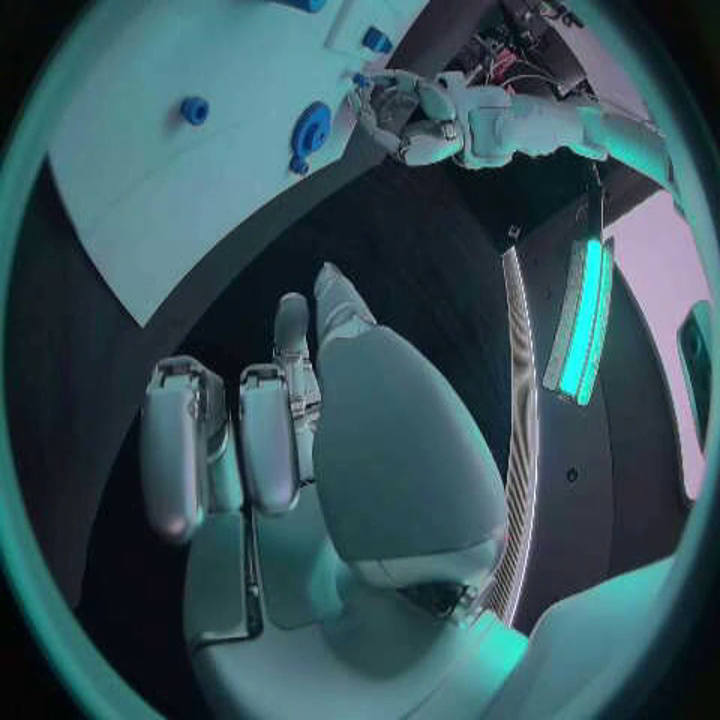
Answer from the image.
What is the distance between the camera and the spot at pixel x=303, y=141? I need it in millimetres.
185 mm

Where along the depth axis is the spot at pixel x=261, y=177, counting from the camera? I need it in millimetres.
183 mm

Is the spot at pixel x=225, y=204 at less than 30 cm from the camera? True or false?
true

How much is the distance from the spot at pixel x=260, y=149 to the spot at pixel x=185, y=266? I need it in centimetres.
12.0 cm

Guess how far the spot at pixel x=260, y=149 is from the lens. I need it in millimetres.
146 mm

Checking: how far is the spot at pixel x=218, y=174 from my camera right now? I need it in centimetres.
12.3 cm

